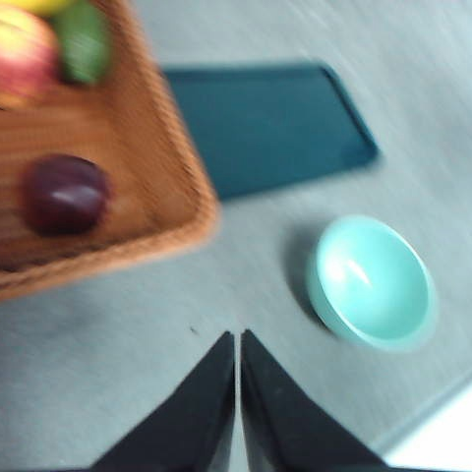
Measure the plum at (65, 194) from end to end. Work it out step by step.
Physical size: about 5.5 cm
Endpoints: (64, 155), (67, 234)
Size in the image = sqrt((67 - 64)^2 + (234 - 155)^2) = 79 px
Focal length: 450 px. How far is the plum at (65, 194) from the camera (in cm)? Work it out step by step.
Depth = focal length * physical size / size in the image = 450 * 5.5 / 79 = 31.3 cm
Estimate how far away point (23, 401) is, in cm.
30.0
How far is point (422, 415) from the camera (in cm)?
42.0
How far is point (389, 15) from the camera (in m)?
0.721
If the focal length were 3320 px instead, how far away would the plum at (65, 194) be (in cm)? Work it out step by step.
Depth = focal length * physical size / size in the image = 3320 * 5.5 / 79 = 231.1 cm
